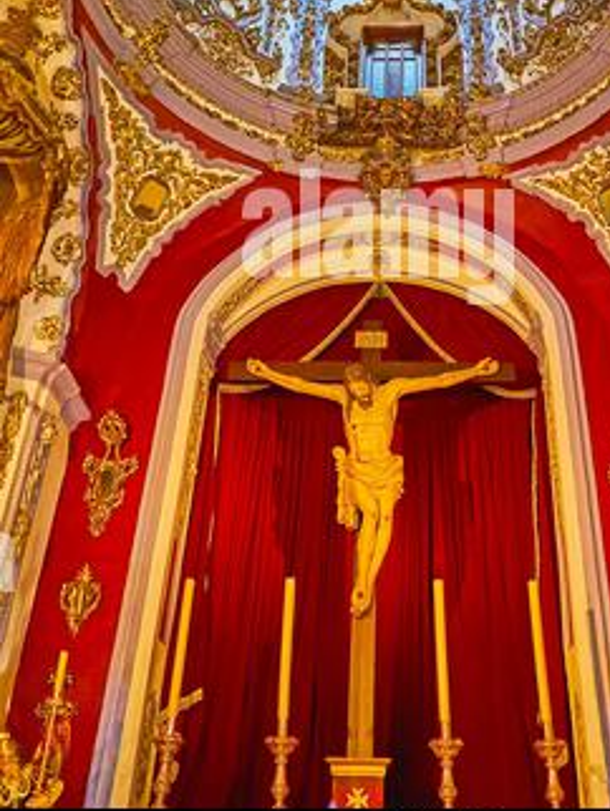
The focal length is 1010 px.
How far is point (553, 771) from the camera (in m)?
5.207
